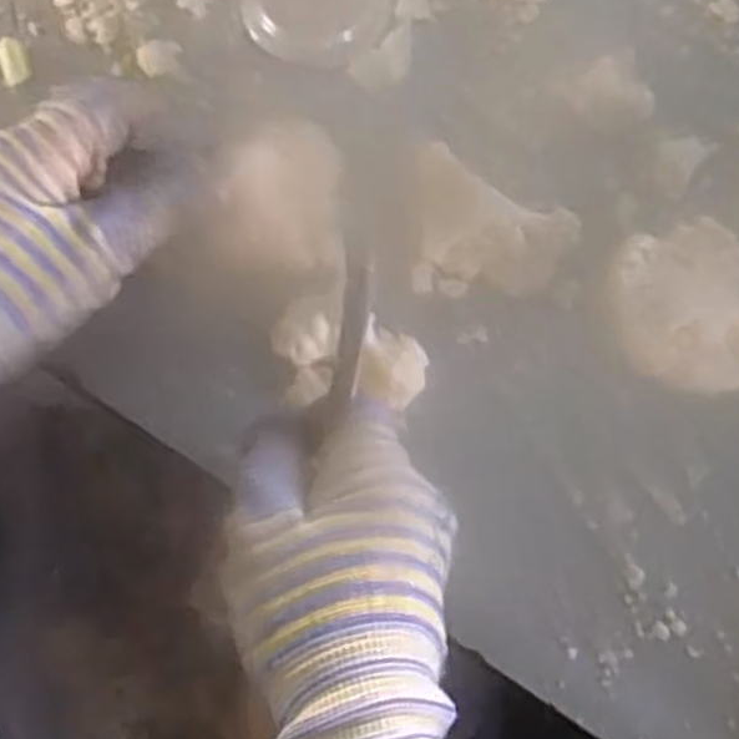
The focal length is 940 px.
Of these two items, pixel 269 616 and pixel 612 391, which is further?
pixel 612 391

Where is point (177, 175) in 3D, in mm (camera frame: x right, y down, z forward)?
(-68, -69, 340)

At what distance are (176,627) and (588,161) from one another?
40.8 centimetres

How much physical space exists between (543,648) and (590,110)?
0.698 ft

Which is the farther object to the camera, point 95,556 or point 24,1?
point 95,556

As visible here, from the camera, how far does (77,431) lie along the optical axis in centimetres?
65.8

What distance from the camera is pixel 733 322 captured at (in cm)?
33.7

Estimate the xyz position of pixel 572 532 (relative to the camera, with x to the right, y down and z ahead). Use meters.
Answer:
(0.074, 0.060, 0.340)

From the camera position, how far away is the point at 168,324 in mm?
358

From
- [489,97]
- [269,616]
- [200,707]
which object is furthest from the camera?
[200,707]

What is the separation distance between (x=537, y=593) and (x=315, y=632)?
4.39 inches

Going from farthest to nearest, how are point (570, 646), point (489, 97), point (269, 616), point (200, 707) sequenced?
point (200, 707) → point (489, 97) → point (570, 646) → point (269, 616)

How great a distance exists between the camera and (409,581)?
0.872ft

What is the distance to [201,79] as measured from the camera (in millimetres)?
402

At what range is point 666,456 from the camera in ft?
1.131

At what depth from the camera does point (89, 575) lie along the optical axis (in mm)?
636

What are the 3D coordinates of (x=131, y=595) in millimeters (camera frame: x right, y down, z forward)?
(-159, 151, 628)

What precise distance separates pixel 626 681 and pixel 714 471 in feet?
0.271

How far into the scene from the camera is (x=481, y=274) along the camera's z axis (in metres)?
0.363

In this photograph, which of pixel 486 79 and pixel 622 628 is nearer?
pixel 622 628

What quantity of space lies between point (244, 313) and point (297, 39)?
0.129 meters

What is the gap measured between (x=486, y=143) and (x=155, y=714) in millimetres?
427

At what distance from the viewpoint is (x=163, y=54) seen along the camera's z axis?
40.6 centimetres
